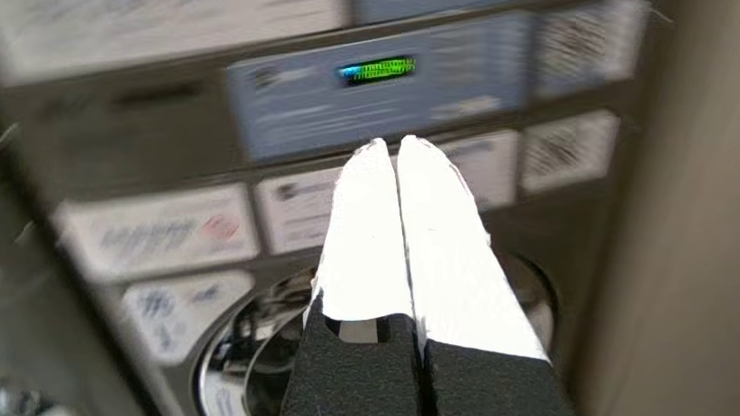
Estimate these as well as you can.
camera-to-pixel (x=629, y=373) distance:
42.6 inches
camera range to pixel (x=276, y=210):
24.8 inches
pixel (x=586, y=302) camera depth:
37.6 inches
